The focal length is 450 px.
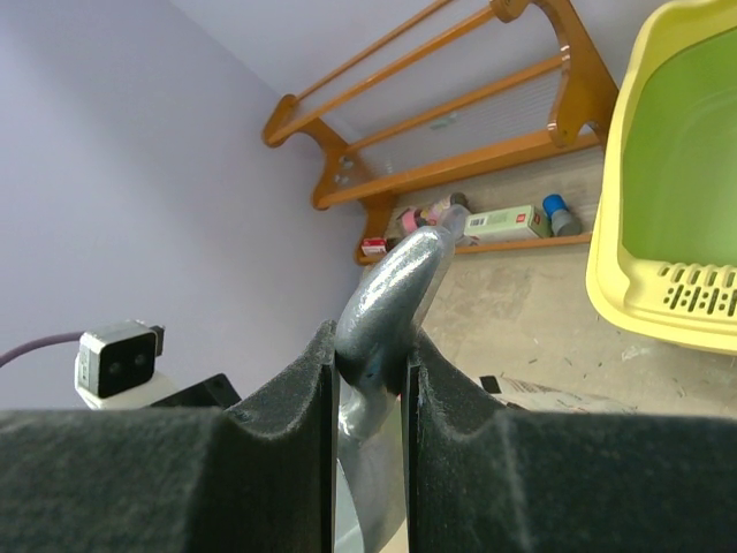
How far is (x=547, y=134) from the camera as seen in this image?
482 millimetres

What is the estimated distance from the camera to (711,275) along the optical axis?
0.371 metres

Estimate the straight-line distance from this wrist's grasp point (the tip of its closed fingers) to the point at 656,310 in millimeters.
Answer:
332

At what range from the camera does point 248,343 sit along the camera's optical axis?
79.6 centimetres

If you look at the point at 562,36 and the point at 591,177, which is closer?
the point at 562,36

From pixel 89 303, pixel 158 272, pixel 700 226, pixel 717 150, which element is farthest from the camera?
pixel 158 272

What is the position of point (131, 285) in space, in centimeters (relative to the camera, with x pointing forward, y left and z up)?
(68.3, 37.2, -0.4)

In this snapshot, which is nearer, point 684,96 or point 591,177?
point 684,96

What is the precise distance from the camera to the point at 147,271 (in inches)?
27.45

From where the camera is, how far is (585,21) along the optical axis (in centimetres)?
51.9

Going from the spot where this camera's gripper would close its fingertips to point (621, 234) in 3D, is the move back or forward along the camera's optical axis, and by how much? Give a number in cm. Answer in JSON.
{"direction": "forward", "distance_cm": 27.6}

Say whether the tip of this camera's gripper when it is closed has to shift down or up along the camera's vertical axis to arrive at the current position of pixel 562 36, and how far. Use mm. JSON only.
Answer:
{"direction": "up", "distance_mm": 278}

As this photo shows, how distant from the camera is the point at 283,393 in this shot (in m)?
0.088

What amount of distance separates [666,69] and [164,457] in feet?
2.033

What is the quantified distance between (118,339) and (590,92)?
0.525 m

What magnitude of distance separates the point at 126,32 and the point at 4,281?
406 millimetres

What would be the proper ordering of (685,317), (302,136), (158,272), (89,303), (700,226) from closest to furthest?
(685,317), (700,226), (89,303), (158,272), (302,136)

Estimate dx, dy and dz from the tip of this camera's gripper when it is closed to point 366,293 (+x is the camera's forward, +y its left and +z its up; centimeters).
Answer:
(-4.3, 0.1, 1.3)

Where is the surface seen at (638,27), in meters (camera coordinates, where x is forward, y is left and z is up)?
(0.506, -0.298, 0.290)

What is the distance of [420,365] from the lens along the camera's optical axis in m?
0.105

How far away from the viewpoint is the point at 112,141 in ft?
2.191

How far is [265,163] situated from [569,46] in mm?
534

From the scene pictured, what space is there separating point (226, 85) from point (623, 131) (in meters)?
0.635

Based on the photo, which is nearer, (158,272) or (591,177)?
(591,177)

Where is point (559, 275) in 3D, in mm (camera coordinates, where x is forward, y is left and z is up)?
(586, -237, 9)

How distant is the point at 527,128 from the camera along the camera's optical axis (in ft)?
2.104

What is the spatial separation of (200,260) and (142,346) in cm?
46.4
